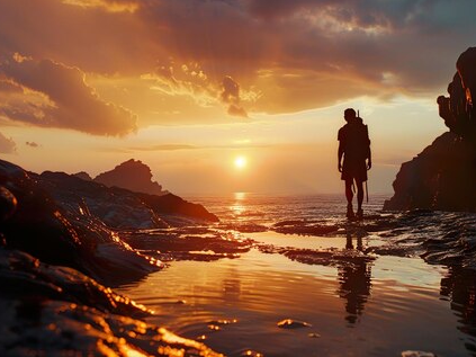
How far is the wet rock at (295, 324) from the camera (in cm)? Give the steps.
Endpoints: (276, 324), (310, 324)
Real span ≈ 20.9 cm
Apparent span = 310 - 276 = 34 px
Focal length ≈ 450 px
Distance from the camera = focal length · real span / apparent span = 450 · 20.9 / 34 = 276.6 cm
